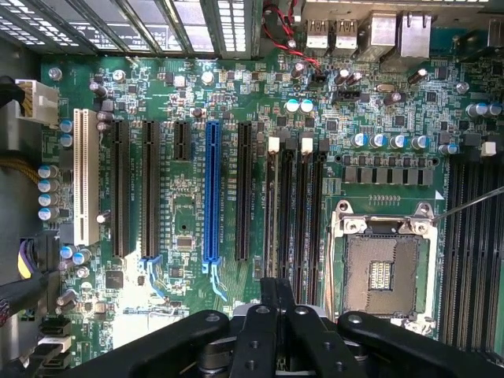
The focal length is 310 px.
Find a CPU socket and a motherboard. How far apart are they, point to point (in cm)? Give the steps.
CPU socket: pixel (383, 272), depth ≈ 21.1 cm
Motherboard: pixel (237, 102), depth ≈ 20.5 cm
Offset in the image plane ≈ 15.1 cm
Depth offset = 21.1 − 20.5 = 0.6 cm
Distance = √(offset in the image plane² + depth offset²) = √(15.1² + 0.6²) = 15.1 cm
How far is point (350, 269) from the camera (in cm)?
21.0
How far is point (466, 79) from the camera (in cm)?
20.6
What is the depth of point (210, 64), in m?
0.203
